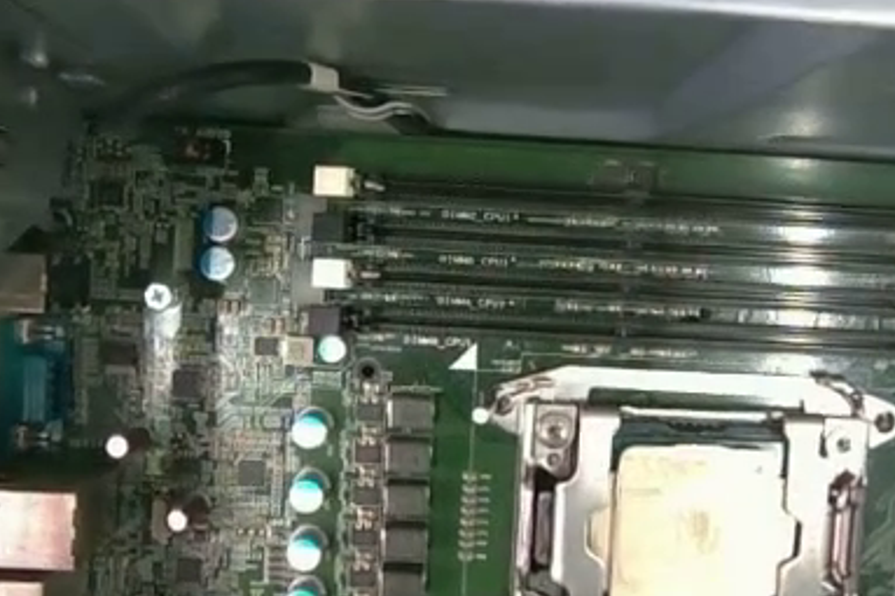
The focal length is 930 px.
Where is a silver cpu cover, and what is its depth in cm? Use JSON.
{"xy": [688, 499], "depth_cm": 21.7}
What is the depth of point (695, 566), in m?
0.218
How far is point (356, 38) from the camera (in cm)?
15.2
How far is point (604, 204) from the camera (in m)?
0.220
